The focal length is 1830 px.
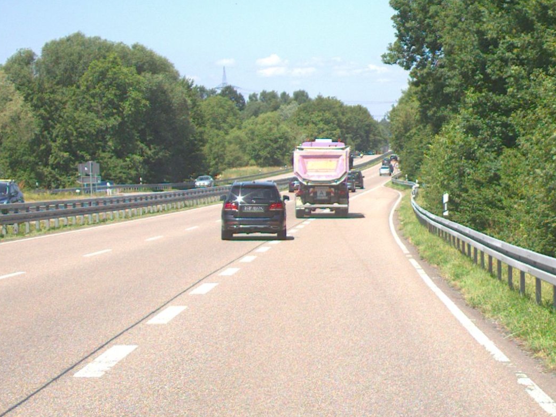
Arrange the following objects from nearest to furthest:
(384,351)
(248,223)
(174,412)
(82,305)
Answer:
(174,412), (384,351), (82,305), (248,223)

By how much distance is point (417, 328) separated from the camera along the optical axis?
66.9ft

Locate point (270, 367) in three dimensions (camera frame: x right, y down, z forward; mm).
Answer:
(-64, 1366, 15838)

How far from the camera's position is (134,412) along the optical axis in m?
12.6

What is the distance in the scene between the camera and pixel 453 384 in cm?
1459

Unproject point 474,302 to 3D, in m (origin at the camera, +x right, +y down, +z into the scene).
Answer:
(2.69, 1.28, 24.96)

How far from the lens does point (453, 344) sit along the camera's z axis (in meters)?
18.4

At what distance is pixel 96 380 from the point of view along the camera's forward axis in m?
14.8

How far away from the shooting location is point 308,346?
17983 millimetres

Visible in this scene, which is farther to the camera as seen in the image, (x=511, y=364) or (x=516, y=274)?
(x=516, y=274)

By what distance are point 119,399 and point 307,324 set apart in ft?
24.9

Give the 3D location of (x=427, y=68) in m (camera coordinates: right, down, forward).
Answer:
(6.37, -5.93, 77.90)

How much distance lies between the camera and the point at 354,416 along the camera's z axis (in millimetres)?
12460

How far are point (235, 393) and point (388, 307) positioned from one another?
10.2 meters

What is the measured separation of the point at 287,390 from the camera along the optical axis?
14066mm

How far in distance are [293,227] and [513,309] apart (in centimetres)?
3141

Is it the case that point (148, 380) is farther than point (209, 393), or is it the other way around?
point (148, 380)

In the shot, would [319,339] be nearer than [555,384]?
No

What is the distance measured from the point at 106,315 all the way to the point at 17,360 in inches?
211

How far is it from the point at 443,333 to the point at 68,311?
5.51m

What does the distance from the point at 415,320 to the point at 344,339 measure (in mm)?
2683

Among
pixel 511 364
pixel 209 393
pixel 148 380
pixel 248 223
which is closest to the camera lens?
pixel 209 393

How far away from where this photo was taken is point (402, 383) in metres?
14.6
